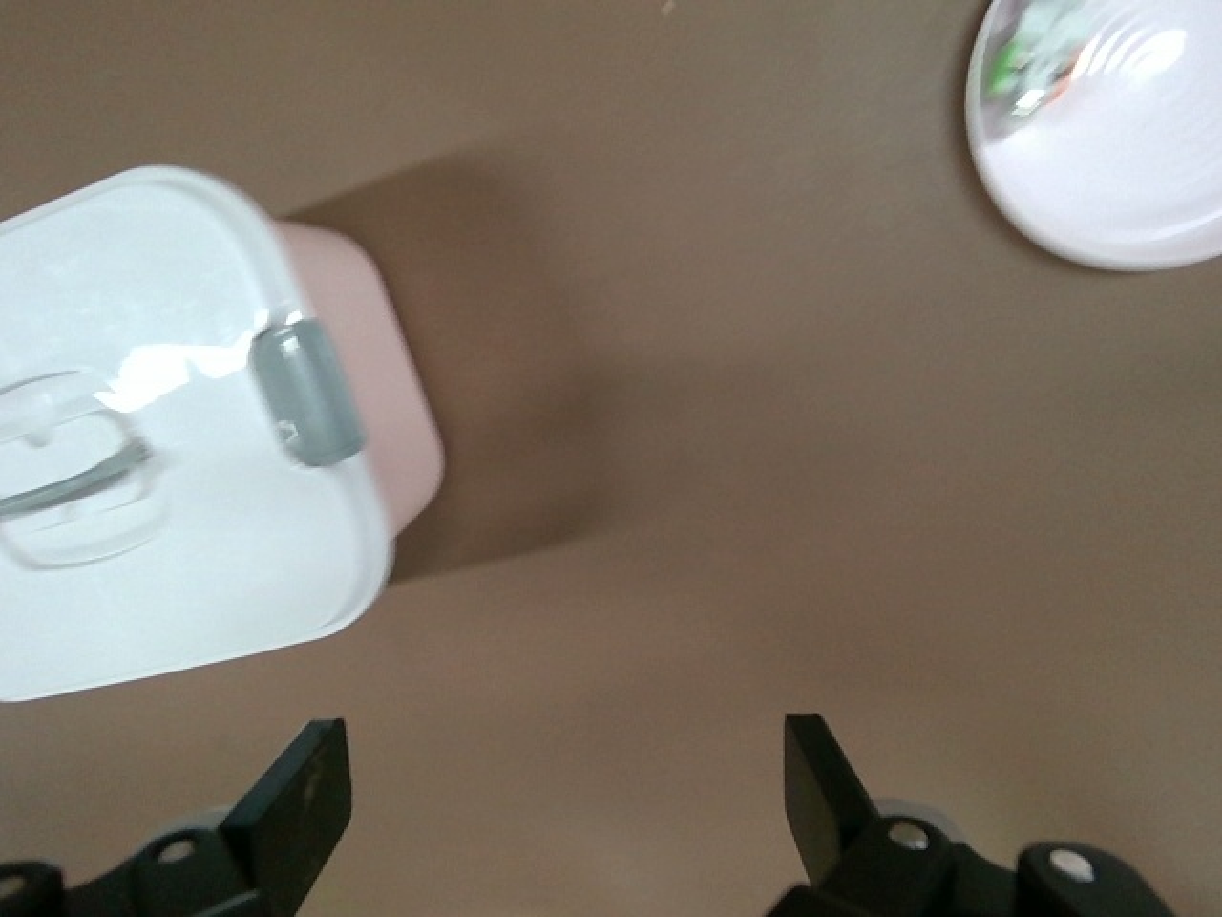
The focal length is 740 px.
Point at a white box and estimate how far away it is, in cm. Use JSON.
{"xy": [153, 478], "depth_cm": 36.5}
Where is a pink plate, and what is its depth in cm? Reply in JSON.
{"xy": [1127, 153], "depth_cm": 37.8}
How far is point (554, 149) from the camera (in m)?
0.435
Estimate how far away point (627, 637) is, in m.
0.514
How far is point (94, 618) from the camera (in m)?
0.398
